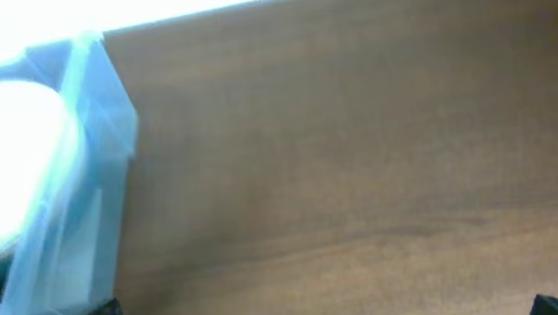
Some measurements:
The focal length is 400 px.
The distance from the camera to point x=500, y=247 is 333 millimeters.
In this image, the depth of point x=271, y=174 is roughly 422 millimeters.
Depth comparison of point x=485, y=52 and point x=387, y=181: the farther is point x=485, y=52.
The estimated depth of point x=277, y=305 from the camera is 340 millimeters.
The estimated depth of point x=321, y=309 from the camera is 331 millimeters.
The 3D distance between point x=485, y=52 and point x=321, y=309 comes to 365 millimeters.
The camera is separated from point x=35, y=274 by 260 millimeters.
